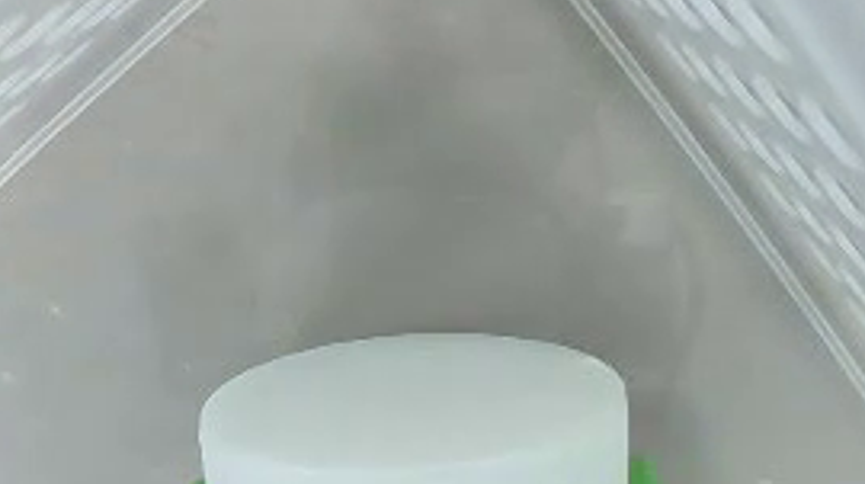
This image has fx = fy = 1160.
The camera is 0.157 metres above the table.
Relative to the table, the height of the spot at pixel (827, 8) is 0.074 metres.
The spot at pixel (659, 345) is 0.000 metres above the table.
